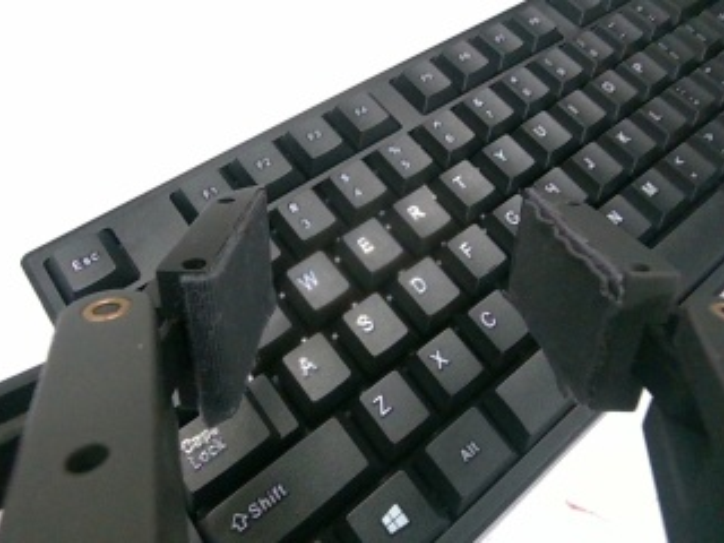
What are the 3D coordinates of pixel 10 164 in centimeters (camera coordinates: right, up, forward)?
(-11.8, 3.6, 16.2)

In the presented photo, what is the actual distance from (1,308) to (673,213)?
20.8 centimetres

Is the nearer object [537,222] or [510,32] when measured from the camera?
[537,222]

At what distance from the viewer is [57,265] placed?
0.420 feet

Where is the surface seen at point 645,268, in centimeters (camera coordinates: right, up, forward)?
(4.4, 0.1, 7.5)

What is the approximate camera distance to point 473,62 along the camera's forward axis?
0.175 m

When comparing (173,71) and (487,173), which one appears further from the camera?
(173,71)

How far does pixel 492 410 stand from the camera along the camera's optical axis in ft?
0.412

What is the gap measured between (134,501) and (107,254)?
10.0 centimetres

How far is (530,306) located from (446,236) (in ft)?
0.172

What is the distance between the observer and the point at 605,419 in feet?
0.469

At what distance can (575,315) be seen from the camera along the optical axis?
8.3 centimetres

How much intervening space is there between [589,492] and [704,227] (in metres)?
0.091

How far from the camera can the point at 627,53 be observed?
18.9cm

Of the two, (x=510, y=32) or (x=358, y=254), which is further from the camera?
(x=510, y=32)

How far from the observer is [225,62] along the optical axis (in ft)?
0.636

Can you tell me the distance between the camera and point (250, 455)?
0.370 ft

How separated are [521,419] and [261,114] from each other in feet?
0.450

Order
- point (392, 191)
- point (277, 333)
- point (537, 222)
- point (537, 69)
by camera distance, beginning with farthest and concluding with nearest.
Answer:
1. point (537, 69)
2. point (392, 191)
3. point (277, 333)
4. point (537, 222)

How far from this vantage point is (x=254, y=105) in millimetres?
185

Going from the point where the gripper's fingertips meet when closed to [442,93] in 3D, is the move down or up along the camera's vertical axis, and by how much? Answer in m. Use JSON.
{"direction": "up", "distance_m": 0.056}

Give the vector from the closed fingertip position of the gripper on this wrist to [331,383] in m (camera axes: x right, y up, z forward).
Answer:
(-0.012, -0.032, 0.013)

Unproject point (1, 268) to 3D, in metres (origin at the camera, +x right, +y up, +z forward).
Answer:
(-0.109, 0.001, 0.146)

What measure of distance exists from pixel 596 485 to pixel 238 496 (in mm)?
96

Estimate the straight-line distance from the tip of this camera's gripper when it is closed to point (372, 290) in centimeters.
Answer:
3.1

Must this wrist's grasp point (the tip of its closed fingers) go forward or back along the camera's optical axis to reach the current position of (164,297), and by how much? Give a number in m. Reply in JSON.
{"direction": "back", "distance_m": 0.031}

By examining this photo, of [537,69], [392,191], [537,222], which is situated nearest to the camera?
[537,222]
